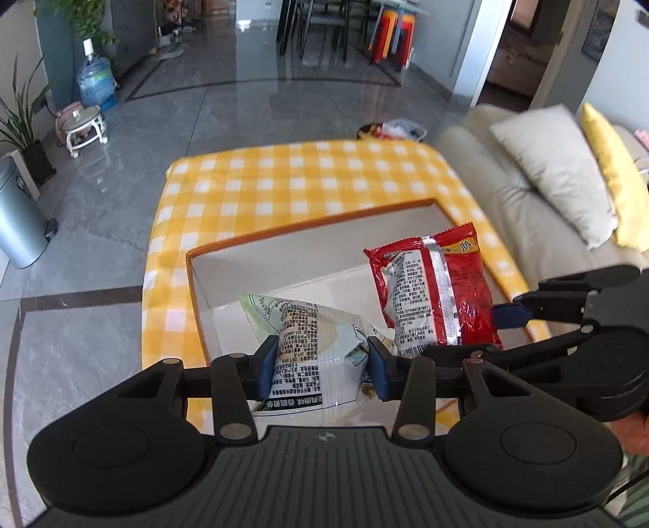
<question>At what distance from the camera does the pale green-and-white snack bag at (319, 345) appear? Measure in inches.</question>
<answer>4.9 in, roughly.</answer>
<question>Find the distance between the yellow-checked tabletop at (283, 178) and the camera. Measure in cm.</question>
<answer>50.4 cm from the camera.</answer>
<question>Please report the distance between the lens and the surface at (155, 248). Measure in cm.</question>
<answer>The depth is 39.5 cm.</answer>
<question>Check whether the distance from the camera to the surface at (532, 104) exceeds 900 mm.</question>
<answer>yes</answer>
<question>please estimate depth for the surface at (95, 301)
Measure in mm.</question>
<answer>The camera is 733 mm from the surface at (95, 301).</answer>
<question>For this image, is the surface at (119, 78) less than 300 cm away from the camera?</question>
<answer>yes</answer>
